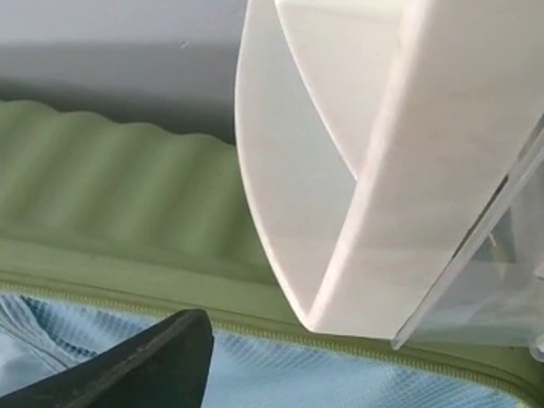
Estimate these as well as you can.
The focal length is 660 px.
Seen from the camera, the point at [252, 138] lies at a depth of 25.3 centimeters.
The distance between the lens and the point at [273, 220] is 23.5 centimeters.
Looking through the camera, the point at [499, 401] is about 27.2 centimeters away.
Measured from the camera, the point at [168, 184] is 29.8 centimeters away.
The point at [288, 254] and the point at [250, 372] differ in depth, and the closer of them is the point at [288, 254].
